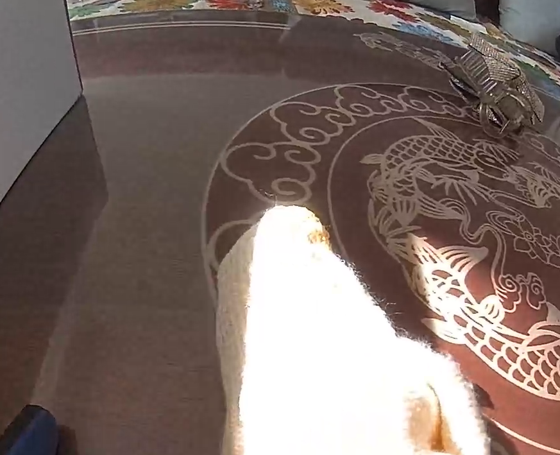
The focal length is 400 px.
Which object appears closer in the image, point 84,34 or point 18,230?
point 18,230

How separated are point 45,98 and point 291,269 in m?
0.192

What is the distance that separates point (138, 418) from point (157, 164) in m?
0.126

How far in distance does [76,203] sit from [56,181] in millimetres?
25

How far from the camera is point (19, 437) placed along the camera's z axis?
0.072 meters

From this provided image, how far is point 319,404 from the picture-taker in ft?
0.241

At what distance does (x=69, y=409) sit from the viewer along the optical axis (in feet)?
0.332

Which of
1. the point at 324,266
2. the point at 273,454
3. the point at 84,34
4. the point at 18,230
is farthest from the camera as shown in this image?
the point at 84,34

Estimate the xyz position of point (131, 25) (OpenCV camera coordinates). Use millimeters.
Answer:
(-149, -228, 372)

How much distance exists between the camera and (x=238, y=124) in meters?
0.223

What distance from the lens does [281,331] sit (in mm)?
86

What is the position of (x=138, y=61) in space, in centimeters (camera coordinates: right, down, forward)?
(-10.9, -14.0, 29.0)

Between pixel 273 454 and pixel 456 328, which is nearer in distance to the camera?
pixel 273 454

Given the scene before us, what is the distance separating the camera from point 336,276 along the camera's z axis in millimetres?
98

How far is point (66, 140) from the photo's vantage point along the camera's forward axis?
0.666 feet

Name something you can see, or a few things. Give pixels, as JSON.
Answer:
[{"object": "dark glass-topped table", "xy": [153, 161]}, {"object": "silver mesh ornament", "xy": [497, 90]}]

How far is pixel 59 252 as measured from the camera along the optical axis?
0.475 feet

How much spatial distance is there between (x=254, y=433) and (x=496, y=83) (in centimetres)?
27.8
